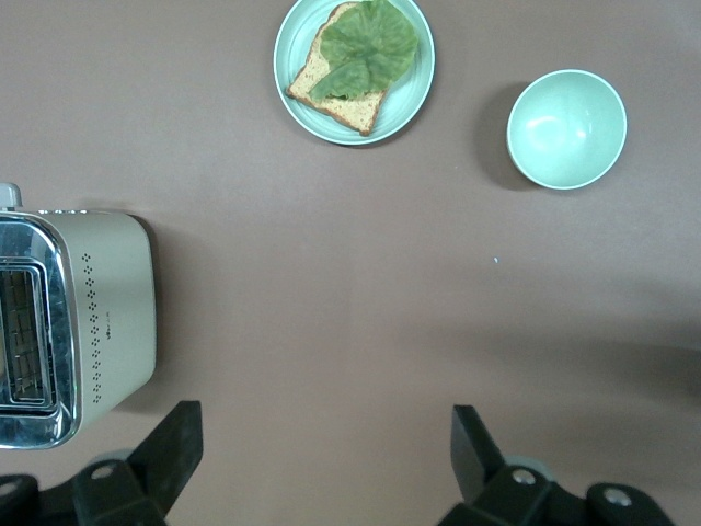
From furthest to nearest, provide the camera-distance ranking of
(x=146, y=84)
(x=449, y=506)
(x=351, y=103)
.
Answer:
1. (x=449, y=506)
2. (x=146, y=84)
3. (x=351, y=103)

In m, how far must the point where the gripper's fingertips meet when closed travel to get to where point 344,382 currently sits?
0.447

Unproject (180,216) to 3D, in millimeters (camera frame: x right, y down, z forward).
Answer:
(-239, -70, 582)

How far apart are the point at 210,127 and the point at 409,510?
61.0 cm

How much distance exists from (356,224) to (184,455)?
1.488 ft

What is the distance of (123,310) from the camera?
1.672 feet

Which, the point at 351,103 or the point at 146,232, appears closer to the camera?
the point at 351,103

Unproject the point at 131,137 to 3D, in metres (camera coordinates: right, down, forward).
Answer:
(-0.301, -0.176, 0.571)

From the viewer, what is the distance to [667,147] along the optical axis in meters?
0.532

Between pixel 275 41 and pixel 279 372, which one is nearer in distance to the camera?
pixel 275 41

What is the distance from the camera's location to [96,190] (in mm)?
583

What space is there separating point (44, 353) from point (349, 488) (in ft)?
1.426

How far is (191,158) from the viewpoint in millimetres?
570

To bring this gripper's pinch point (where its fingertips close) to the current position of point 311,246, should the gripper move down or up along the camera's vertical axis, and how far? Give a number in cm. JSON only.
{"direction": "up", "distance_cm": 9.2}

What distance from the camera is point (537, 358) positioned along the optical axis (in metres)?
0.579

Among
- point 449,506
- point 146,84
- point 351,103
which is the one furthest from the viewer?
point 449,506

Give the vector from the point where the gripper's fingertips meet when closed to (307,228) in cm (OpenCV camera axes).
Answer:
(-5.3, -11.5, 41.0)

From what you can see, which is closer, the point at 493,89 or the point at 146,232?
the point at 493,89

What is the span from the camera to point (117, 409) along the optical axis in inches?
24.67

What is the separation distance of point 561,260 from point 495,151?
0.168 meters

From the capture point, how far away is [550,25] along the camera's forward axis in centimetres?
52.2

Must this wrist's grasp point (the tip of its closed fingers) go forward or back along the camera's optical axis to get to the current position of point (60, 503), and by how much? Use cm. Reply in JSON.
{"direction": "back", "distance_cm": 6.4}

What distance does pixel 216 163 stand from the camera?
1.868 feet

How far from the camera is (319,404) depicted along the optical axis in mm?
607

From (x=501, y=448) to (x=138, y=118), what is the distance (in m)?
0.677

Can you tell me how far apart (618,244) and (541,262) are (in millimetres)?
100

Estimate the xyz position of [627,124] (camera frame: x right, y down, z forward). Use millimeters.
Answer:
(345, -181, 531)
